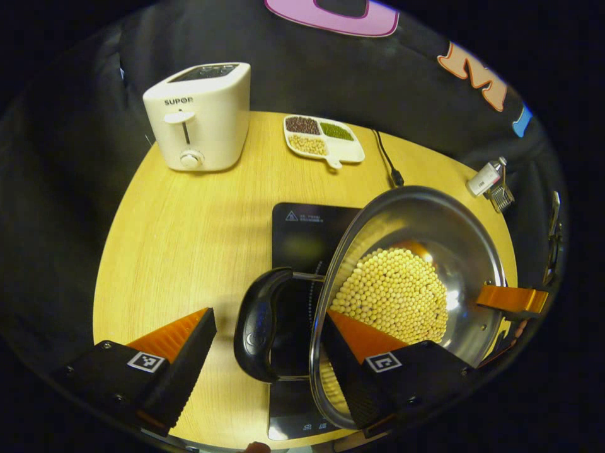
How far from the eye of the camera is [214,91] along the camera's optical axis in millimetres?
153

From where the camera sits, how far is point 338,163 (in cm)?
32.8

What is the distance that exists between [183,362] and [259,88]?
0.487 m

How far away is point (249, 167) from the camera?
0.301 metres

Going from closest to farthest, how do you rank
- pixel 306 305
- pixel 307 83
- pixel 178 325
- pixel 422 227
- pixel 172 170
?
pixel 178 325 → pixel 306 305 → pixel 422 227 → pixel 172 170 → pixel 307 83

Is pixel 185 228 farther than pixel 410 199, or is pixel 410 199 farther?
pixel 185 228

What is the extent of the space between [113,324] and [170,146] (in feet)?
0.922

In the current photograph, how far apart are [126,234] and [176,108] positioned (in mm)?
199

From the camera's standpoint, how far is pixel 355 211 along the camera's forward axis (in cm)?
24.5

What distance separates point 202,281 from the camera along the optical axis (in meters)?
0.200

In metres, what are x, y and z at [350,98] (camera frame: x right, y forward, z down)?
(0.125, 0.357, -0.322)

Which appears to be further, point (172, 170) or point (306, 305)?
point (172, 170)

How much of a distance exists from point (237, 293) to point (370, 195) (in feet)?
0.890

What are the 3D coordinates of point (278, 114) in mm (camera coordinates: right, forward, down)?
(-42, 400, -295)

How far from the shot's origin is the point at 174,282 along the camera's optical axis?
190mm

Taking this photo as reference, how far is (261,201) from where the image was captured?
0.274 m

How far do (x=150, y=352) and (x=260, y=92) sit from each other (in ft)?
1.601

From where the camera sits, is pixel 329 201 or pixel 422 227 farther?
pixel 329 201

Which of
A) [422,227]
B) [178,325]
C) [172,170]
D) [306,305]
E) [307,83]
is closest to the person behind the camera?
[178,325]

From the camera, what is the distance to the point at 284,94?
13.66 inches

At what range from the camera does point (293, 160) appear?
1.089 feet

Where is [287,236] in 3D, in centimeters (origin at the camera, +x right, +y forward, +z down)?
(-1.6, 20.8, 1.2)

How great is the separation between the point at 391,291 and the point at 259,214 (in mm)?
196
